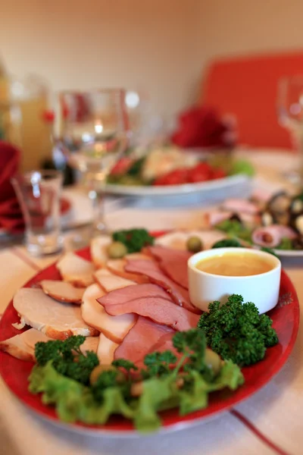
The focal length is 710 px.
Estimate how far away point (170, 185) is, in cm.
98.9
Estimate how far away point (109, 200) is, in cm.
104.0
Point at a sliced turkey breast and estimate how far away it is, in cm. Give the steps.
Position in the image: (50, 315)
Endpoints: (14, 297), (94, 335)
Apparent size = sqrt((94 - 14)^2 + (335 - 297)^2) = 89 px
True size ≈ 7.5 cm
Depth = focal length * true size / apparent size = 710 * 7.5 / 89 = 59.8 cm
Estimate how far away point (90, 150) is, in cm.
82.8
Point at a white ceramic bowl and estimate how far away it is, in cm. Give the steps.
Position in the image: (234, 284)
Endpoints: (188, 280), (279, 284)
Apparent size = sqrt((279 - 188)^2 + (284 - 280)^2) = 91 px
True size ≈ 7.4 cm
Depth = focal length * true size / apparent size = 710 * 7.4 / 91 = 57.7 cm
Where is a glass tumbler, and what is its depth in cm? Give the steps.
Position in the image: (40, 209)
Endpoints: (36, 171), (45, 254)
Apparent size = sqrt((45 - 36)^2 + (254 - 171)^2) = 83 px
True size ≈ 9.5 cm
Depth = focal length * true size / apparent size = 710 * 9.5 / 83 = 81.3 cm
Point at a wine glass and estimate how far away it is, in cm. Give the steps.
Position in the image: (92, 142)
Endpoints: (88, 242), (92, 90)
Apparent size = sqrt((92 - 88)^2 + (242 - 90)^2) = 152 px
True size ≈ 17.7 cm
Depth = focal length * true size / apparent size = 710 * 17.7 / 152 = 82.7 cm
